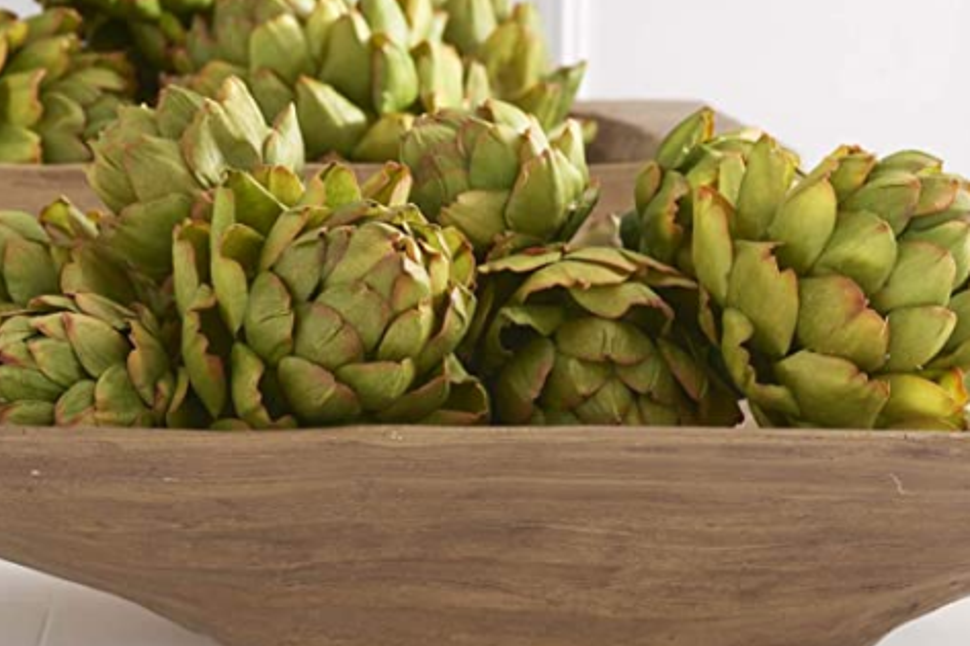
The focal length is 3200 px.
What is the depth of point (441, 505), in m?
1.041
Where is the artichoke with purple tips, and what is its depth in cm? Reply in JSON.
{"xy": [322, 306], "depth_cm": 106.4}
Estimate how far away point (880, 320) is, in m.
1.077
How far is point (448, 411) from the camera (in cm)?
109.5
